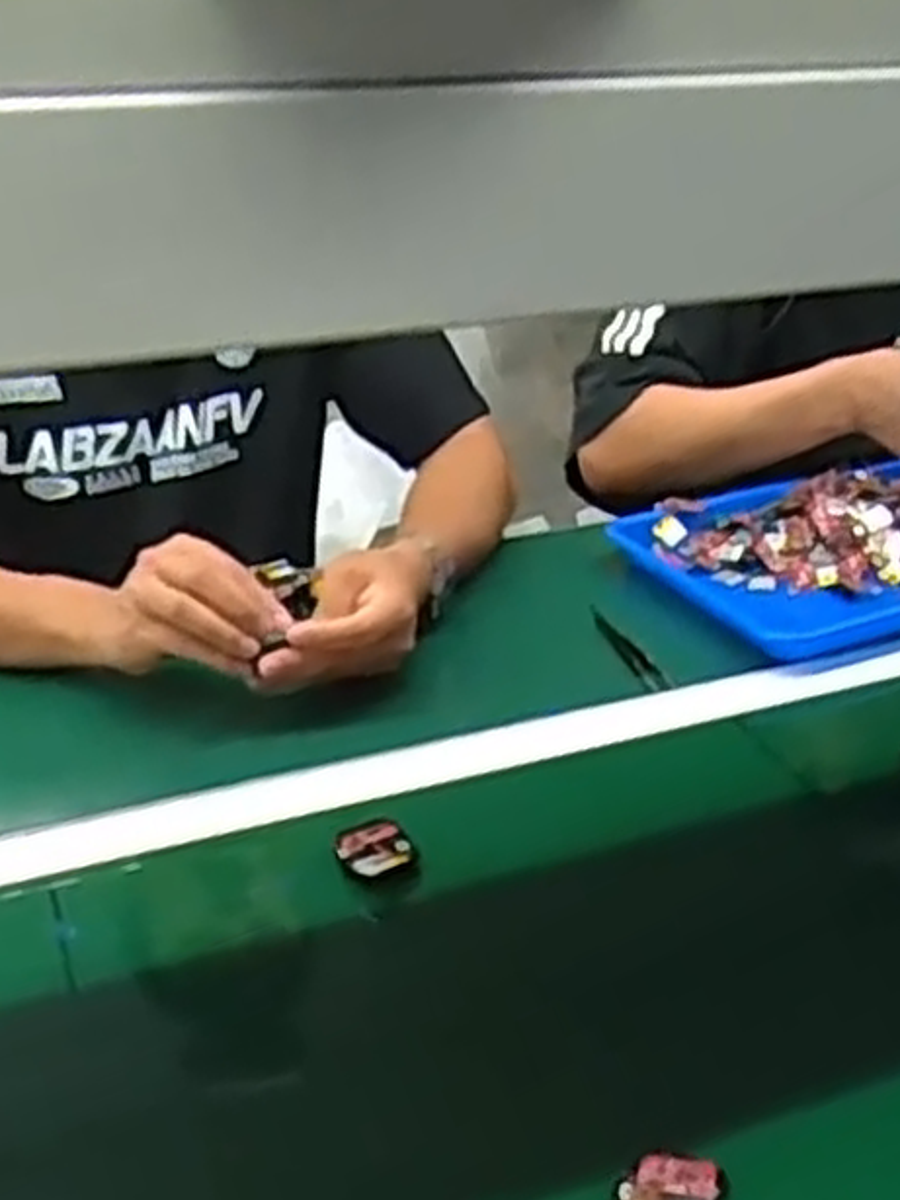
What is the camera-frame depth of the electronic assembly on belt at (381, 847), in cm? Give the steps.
Edges: (338, 863), (410, 837)
Physical size parallel to the image plane ≈ 4.1 cm
Apparent size = √((410 - 338)² + (863 - 837)²) = 77 px
Focal length ≈ 1370 px
Distance from the camera = focal length × physical size / apparent size = 1370 × 4.1 / 77 = 72.9 cm
